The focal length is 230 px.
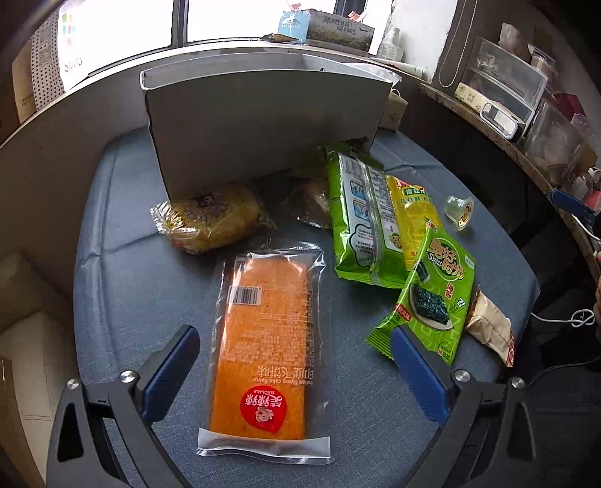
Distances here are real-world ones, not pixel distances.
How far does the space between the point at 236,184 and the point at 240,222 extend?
0.180 feet

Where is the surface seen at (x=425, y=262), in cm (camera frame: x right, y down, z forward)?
(10.7, 0.2, 17.1)

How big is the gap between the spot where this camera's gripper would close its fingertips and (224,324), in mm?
46

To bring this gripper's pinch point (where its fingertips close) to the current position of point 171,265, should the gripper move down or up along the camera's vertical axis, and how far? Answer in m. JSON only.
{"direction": "up", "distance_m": 0.031}

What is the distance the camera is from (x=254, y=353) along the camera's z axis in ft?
0.42

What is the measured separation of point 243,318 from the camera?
0.14 meters

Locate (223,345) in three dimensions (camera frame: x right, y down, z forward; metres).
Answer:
(-0.044, 0.052, 0.129)

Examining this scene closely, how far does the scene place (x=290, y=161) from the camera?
0.25 m

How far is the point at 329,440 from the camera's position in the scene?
0.11m

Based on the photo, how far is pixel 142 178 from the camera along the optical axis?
0.731 ft

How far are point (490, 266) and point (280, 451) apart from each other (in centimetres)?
30.6

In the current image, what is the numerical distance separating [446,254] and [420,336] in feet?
0.29

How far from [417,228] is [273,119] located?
179 mm

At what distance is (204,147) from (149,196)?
0.298ft

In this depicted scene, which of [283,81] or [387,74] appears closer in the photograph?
[283,81]

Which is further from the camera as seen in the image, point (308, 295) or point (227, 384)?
point (308, 295)

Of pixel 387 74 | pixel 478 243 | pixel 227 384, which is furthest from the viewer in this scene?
pixel 387 74

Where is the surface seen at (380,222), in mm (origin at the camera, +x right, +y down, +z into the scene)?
(71, -32, 185)

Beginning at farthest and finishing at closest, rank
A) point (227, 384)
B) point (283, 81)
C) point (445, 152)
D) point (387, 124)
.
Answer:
point (445, 152), point (387, 124), point (283, 81), point (227, 384)

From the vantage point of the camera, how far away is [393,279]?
0.586ft

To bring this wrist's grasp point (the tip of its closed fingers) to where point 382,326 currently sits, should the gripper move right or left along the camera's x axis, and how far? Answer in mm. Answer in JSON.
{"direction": "right", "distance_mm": 59}

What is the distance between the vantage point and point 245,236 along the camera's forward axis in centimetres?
18.0

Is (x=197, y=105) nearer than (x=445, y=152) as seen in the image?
Yes

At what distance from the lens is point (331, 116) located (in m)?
0.22

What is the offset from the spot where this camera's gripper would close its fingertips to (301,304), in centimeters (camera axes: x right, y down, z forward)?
(0.4, -0.5, 2.1)

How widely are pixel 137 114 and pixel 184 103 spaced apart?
30.3 centimetres

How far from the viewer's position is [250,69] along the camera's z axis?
0.925ft
